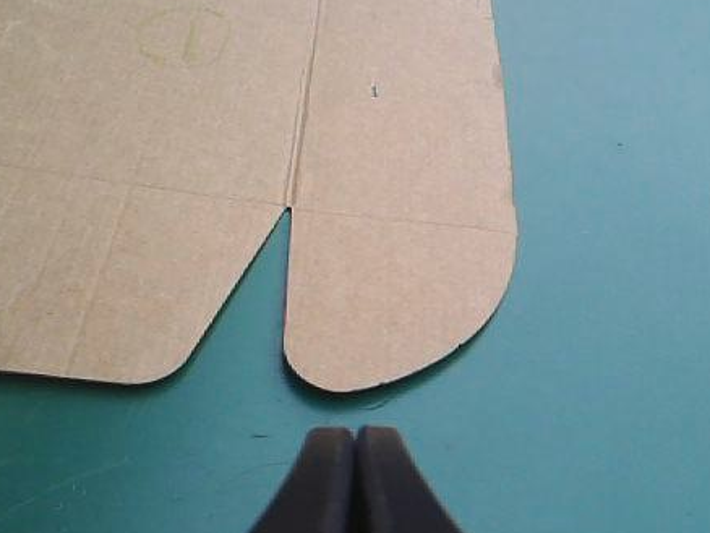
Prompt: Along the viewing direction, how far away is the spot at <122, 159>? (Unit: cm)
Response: 35.0

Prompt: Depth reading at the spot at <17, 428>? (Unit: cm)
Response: 26.5

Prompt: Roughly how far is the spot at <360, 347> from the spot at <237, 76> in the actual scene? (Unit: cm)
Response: 17.1

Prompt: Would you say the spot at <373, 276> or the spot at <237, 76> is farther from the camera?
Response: spot at <237, 76>

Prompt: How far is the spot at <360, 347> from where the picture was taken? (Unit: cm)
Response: 29.8

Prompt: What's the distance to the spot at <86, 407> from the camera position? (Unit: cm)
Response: 27.3

